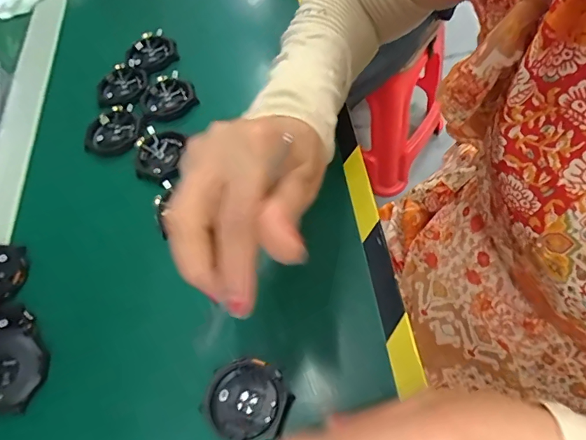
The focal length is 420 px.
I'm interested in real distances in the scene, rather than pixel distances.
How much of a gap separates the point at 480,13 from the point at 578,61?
76 millimetres

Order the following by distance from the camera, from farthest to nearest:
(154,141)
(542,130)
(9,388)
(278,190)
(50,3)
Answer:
(50,3)
(154,141)
(9,388)
(542,130)
(278,190)

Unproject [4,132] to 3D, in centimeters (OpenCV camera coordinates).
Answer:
(-29.9, -9.1, 44.4)

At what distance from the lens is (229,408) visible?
26.5cm

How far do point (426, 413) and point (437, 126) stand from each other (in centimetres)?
113.7

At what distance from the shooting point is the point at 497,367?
351mm

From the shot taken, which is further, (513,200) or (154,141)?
(154,141)

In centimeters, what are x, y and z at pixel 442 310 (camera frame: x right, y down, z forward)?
(13.9, 8.3, 38.5)

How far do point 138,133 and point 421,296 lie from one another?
0.308 m

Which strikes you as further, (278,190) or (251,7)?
(251,7)

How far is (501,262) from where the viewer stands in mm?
347

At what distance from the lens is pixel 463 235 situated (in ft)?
1.247

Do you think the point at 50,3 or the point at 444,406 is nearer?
the point at 444,406

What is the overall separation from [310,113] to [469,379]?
0.299 metres

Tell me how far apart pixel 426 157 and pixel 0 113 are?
107.2 cm

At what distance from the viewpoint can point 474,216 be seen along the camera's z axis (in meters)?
0.377

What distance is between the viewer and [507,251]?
0.304 m

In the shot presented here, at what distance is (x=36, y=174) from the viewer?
0.410 metres

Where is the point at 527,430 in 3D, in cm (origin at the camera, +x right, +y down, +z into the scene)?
(11.2, 10.1, 19.7)

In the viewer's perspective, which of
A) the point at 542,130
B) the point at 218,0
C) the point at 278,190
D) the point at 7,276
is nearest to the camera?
the point at 278,190

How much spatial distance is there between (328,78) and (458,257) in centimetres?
20.7

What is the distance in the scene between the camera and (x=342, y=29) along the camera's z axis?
30.5 cm

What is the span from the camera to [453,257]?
0.383 meters
